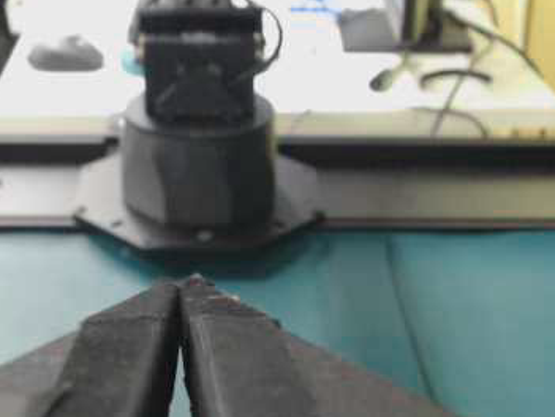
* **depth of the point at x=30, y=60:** 1.160 m
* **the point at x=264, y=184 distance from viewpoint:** 0.743 m
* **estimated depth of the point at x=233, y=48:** 0.652 m
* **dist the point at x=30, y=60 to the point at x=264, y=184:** 0.518 m
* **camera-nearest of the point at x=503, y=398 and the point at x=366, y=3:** The point at x=503, y=398
